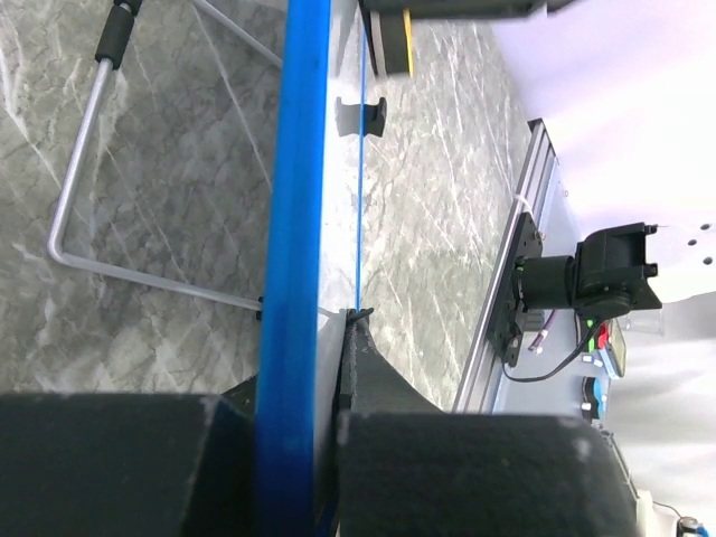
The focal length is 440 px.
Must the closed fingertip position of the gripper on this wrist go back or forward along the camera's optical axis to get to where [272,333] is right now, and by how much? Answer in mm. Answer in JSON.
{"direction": "back", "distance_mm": 94}

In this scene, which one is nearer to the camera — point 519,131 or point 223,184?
point 223,184

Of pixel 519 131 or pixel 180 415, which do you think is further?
pixel 519 131

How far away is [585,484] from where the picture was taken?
0.096ft

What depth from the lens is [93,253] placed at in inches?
7.34

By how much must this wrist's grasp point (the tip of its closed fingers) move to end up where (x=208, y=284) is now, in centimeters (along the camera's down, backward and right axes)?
(-1.1, -7.8, -7.1)

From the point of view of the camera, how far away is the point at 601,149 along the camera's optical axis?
2.210 feet

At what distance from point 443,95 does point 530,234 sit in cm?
23.1

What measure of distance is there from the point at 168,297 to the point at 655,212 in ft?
2.584

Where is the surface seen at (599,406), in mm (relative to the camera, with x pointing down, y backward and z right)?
(232, -743, 416)

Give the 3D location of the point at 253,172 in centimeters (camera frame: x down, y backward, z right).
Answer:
(-5.7, -25.3, -6.0)

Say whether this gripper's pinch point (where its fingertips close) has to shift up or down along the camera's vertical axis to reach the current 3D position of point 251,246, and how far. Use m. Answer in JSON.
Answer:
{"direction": "up", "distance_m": 0.032}

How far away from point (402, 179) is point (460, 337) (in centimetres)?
16.6

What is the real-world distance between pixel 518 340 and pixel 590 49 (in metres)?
0.395

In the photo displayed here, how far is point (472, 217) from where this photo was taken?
0.466m

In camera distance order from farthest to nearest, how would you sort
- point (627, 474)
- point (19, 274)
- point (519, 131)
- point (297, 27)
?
point (627, 474), point (519, 131), point (19, 274), point (297, 27)

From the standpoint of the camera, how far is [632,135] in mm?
637

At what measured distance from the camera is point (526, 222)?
22.17 inches

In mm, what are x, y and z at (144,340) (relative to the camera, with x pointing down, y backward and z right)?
(32, -201, -97)

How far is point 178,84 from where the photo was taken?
0.726ft

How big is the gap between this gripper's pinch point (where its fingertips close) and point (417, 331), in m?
0.233

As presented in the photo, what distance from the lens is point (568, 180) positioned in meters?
0.742

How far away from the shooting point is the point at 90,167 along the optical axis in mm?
188

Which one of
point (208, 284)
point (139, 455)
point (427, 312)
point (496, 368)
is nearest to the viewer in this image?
point (139, 455)

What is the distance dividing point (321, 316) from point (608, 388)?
3.287 feet

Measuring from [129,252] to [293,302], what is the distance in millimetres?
171

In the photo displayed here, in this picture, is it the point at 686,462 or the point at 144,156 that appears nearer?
the point at 144,156
